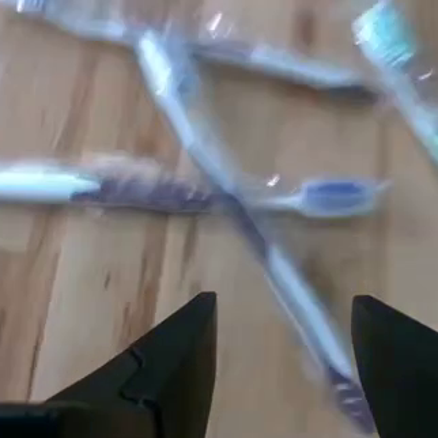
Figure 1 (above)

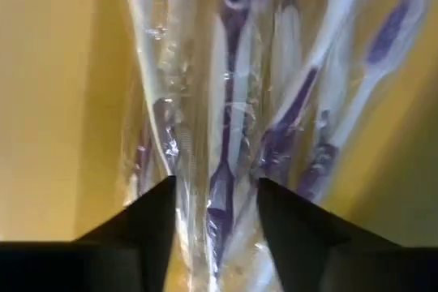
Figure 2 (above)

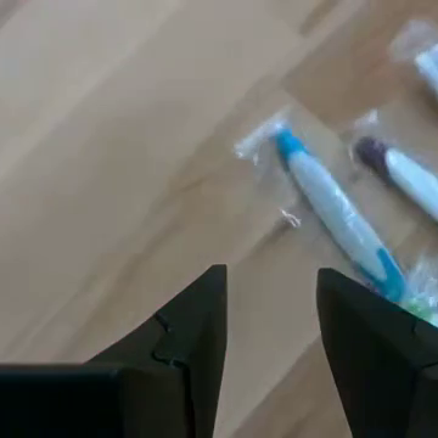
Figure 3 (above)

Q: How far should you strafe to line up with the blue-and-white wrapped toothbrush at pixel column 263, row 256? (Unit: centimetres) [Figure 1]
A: left by 0.3 cm
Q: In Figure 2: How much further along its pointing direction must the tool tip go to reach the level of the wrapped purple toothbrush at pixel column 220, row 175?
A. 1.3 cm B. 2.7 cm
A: A
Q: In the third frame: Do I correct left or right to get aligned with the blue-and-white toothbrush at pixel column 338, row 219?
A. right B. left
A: A
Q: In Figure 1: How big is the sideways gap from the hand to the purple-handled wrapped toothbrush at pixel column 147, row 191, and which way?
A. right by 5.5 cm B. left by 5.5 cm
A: B
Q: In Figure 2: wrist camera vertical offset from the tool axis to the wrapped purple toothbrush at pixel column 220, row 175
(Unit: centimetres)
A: up by 0.3 cm
